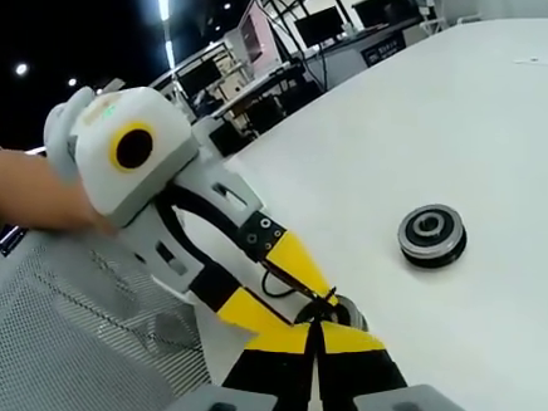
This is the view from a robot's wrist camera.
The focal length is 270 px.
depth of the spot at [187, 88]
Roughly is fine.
291 cm
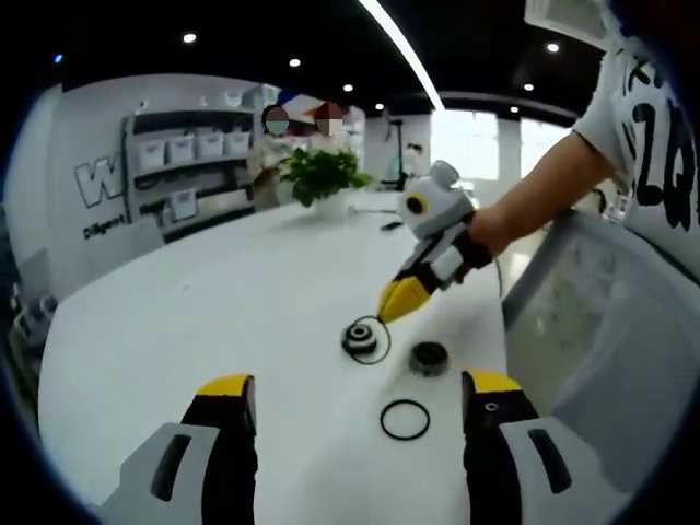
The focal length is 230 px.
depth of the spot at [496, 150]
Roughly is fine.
390 cm
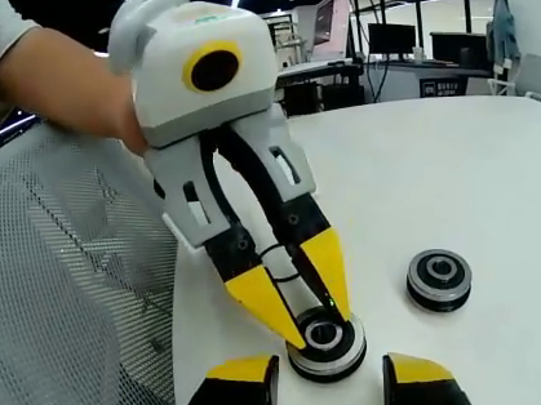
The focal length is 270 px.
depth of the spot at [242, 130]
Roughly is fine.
15 cm
